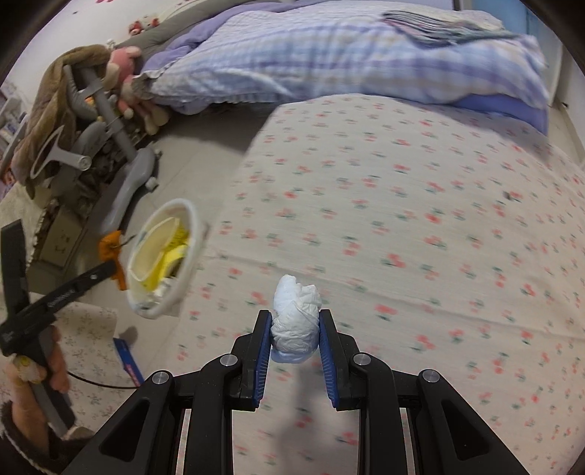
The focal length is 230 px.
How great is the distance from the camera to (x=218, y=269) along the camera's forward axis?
0.24 metres

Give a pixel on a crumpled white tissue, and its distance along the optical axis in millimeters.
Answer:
(295,321), 105 millimeters

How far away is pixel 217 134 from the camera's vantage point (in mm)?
1011

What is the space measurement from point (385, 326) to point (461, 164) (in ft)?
0.69

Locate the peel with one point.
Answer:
[110, 246]

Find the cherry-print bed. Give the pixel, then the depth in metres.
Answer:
(405,220), 0.200 metres

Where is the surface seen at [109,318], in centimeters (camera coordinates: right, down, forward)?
(-56.5, 23.2, 50.4)

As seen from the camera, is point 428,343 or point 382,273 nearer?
point 428,343

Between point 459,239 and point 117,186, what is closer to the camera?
point 459,239

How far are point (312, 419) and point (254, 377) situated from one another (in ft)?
0.42

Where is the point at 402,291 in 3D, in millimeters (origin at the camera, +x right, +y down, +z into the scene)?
(91, 44, 171)

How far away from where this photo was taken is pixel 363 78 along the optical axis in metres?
0.31

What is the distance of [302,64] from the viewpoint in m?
0.39

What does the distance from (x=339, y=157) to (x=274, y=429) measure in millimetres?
292

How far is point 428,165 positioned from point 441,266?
122mm

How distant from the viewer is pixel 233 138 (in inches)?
36.80

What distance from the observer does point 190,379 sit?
6.4 cm

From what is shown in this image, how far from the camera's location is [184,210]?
341 millimetres

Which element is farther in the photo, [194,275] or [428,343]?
[194,275]

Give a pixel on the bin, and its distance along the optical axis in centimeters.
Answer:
[192,235], 26.5 centimeters

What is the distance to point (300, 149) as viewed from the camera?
0.29 metres
